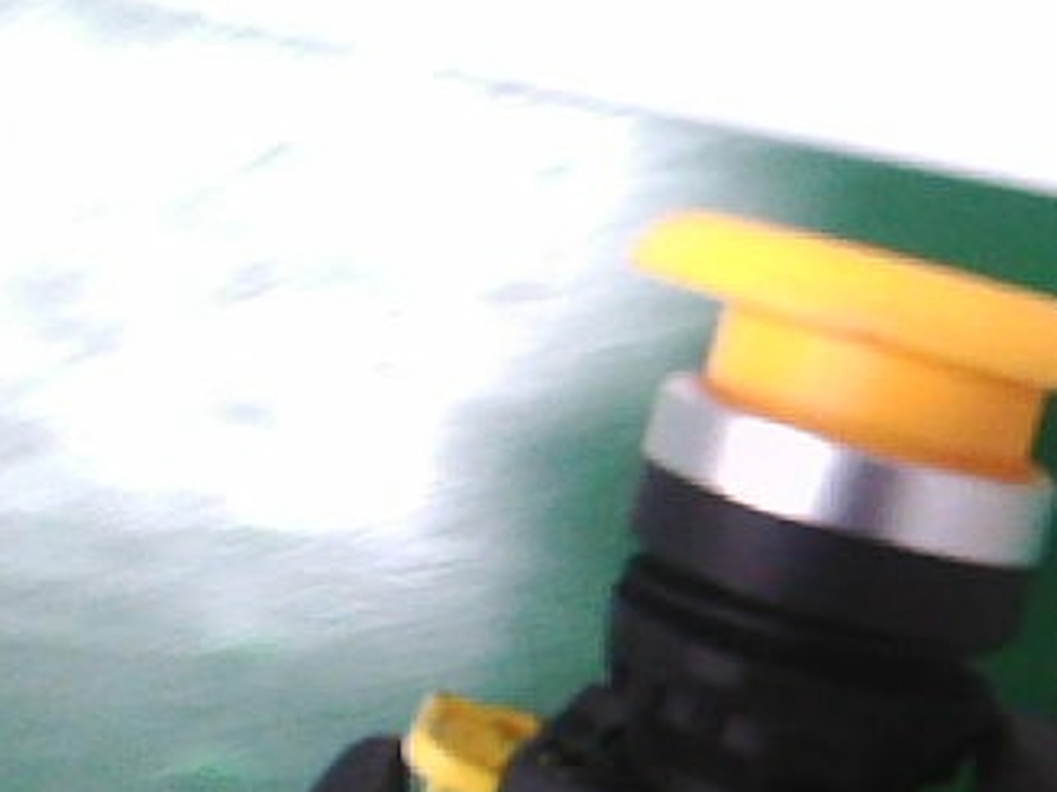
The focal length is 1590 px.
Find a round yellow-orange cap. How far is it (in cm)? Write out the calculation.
Position in the image: (896, 357)
Edges: (870, 448), (919, 263)
Span in pixels = sqrt((919 - 870)^2 + (448 - 263)^2) = 191 px
Actual span: about 1.3 cm
Distance from the camera = focal length * actual span / span in pixels = 1590 * 1.3 / 191 = 10.8 cm
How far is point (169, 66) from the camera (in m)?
0.194
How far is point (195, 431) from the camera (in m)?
0.194
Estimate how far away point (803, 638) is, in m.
0.107
